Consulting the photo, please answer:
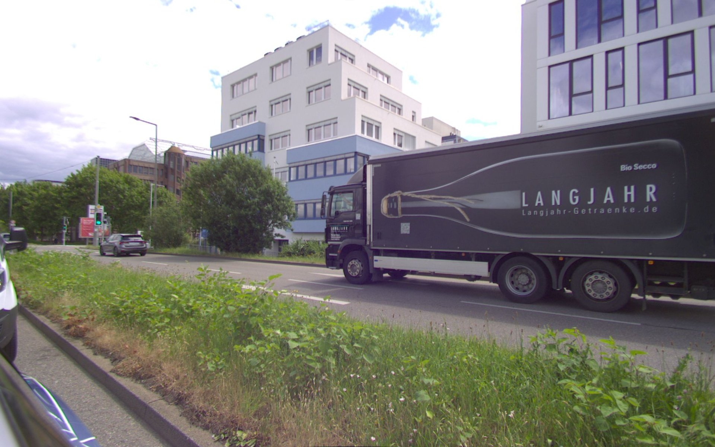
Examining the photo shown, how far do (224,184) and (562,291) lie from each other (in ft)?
56.7

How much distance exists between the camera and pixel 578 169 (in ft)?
22.6

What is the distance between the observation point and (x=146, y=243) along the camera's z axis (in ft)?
75.1

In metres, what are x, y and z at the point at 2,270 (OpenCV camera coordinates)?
(-3.78, 0.51, 4.02)

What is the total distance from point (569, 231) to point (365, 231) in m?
4.96

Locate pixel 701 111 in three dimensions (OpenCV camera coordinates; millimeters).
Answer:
(5465, -1681, 5808)

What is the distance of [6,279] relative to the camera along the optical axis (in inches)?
158

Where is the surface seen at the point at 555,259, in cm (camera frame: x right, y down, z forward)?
(390, 70, 714)

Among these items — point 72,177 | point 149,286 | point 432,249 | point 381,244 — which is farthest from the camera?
point 72,177

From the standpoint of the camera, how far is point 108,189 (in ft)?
216

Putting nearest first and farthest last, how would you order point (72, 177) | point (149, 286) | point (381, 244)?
point (149, 286) → point (381, 244) → point (72, 177)

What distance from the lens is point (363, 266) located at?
10182 millimetres

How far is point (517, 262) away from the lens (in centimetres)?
788

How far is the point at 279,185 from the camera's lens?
21713 mm

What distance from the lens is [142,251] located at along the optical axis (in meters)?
22.8

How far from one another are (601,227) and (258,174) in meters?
17.5

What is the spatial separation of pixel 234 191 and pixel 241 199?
66 cm

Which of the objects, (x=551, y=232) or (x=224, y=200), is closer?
(x=551, y=232)

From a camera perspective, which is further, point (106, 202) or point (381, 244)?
point (106, 202)

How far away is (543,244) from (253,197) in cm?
1617

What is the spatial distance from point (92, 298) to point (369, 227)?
6283 millimetres

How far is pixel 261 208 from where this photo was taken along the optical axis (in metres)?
21.3
